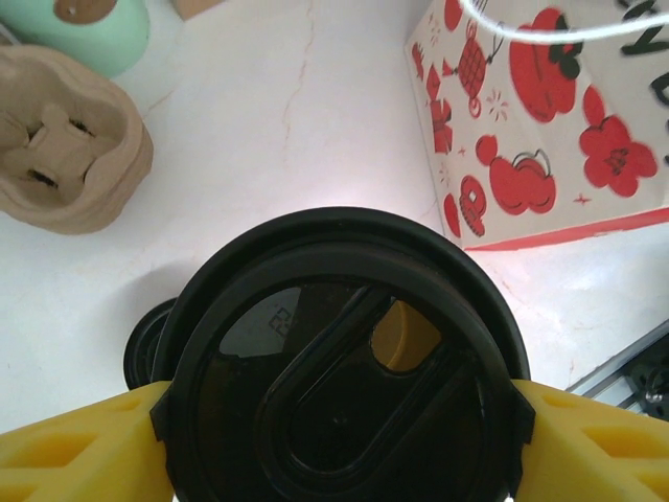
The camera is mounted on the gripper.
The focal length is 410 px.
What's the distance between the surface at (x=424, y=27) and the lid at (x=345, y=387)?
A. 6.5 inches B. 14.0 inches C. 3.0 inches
B. 14.0 inches

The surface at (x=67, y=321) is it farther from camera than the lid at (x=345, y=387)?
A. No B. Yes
B. Yes

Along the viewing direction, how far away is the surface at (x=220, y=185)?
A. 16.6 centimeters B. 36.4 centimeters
B. 36.4 centimeters

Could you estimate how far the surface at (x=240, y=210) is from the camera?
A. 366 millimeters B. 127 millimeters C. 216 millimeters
A. 366 millimeters

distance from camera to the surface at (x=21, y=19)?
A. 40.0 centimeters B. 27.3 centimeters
B. 27.3 centimeters

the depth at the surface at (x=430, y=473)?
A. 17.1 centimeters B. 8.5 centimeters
B. 8.5 centimeters

